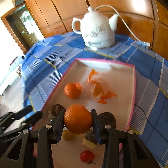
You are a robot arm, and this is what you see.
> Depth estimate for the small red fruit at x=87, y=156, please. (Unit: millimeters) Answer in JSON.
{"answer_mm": 94}
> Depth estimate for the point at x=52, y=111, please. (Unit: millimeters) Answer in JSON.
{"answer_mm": 162}
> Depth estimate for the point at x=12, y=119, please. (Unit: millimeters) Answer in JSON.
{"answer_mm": 110}
